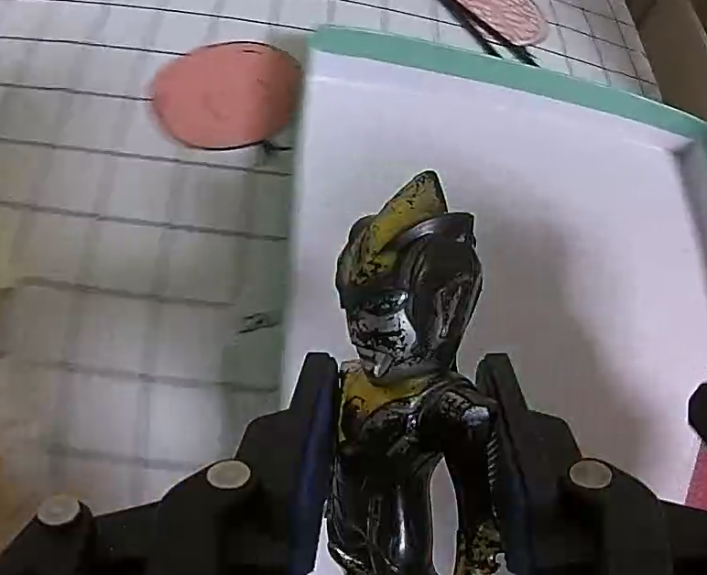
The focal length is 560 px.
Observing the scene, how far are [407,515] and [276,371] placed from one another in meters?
0.104

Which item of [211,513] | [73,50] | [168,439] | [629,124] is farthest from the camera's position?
[629,124]

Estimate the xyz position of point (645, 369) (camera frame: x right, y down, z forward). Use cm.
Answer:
(13.1, 4.0, 22.9)

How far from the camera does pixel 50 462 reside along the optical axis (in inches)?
6.51

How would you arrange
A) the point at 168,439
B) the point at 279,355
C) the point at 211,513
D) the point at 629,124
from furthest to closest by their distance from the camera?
the point at 629,124, the point at 279,355, the point at 168,439, the point at 211,513

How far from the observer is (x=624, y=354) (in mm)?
229

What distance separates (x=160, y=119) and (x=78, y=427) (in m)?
0.129

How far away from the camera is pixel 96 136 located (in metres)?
0.211

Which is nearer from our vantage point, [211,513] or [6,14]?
[211,513]

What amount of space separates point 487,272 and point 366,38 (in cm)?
11.3

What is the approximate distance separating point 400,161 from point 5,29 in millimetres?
207

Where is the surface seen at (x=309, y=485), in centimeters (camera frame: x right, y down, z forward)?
(-0.7, 3.1, 8.3)

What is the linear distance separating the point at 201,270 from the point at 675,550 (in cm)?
17.8

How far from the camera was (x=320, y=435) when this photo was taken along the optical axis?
0.306 ft

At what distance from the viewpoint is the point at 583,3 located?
1.102 ft

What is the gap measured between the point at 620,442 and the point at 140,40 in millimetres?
281

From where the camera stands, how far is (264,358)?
0.650ft

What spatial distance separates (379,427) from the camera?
10.3 cm

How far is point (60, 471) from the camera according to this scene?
165 mm

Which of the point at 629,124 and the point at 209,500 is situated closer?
the point at 209,500

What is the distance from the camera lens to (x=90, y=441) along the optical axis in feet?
0.564

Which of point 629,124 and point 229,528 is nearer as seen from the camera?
point 229,528

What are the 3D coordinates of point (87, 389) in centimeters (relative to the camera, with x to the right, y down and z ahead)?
(-9.2, 3.7, 17.8)
